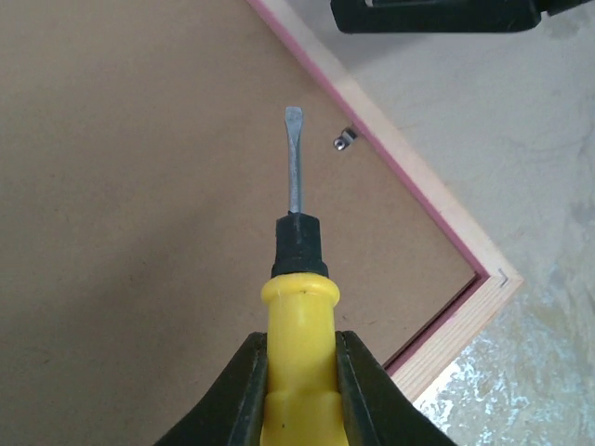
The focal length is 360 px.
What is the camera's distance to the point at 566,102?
265 millimetres

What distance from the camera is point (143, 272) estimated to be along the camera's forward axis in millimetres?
162

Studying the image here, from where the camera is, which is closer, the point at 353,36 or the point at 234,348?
the point at 234,348

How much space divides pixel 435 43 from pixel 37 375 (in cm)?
29.8

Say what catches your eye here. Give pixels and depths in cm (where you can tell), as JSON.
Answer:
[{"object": "flat blade", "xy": [294, 157]}, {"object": "screwdriver", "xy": [297, 308], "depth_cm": 8.3}]

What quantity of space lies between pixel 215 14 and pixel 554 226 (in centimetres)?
24.7

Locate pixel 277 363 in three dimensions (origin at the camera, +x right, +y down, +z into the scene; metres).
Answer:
(-0.004, 0.028, 0.073)

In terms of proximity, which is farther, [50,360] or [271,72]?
[271,72]

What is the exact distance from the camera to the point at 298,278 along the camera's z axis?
0.09 metres

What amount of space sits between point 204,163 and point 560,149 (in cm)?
24.0

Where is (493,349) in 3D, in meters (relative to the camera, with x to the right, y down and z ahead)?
(0.105, 0.068, 0.195)

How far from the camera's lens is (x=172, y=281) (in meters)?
0.16

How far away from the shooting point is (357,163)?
20.1 cm

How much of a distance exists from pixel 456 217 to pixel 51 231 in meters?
0.20

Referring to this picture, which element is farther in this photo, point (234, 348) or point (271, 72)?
point (271, 72)

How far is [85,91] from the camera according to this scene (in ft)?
0.60

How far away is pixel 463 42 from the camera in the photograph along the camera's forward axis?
262 mm

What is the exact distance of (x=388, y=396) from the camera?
0.06m
